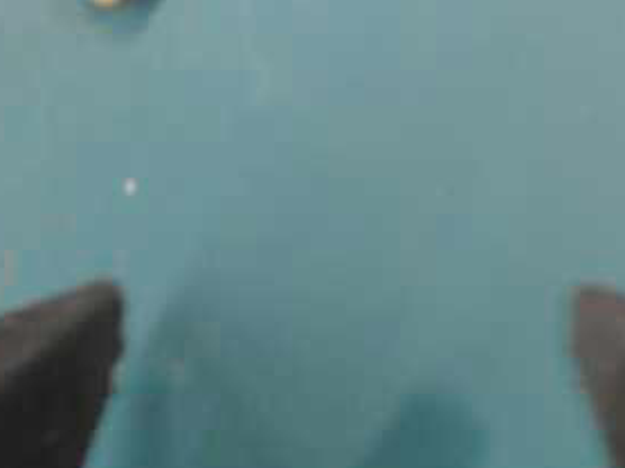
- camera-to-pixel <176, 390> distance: 186 mm
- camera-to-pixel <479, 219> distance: 197 mm
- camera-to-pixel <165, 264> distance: 190 mm
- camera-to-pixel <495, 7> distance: 205 mm
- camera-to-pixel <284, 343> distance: 190 mm
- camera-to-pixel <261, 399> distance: 187 mm
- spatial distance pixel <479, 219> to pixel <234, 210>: 33 mm
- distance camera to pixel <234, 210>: 193 mm
